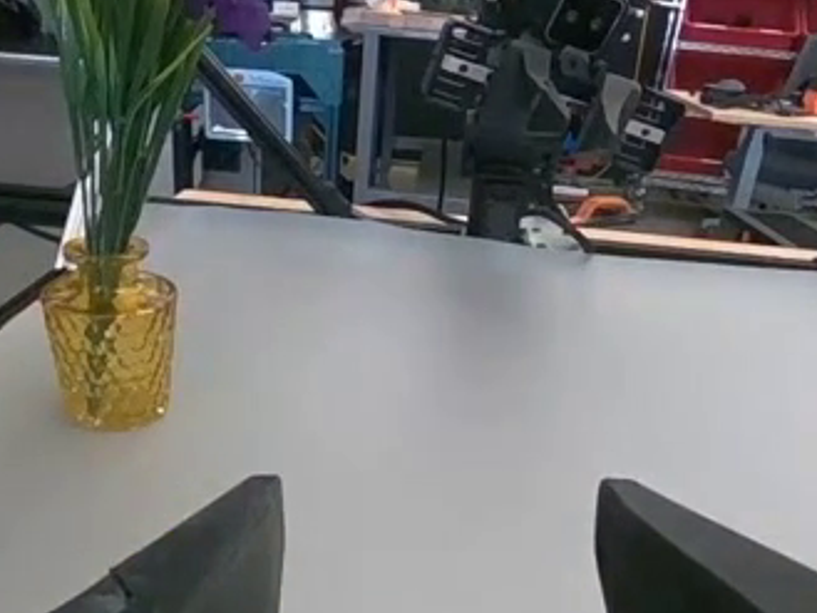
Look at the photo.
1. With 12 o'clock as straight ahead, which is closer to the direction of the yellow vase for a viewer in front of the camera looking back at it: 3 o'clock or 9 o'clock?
3 o'clock
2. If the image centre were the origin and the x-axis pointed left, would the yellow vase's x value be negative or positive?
Positive
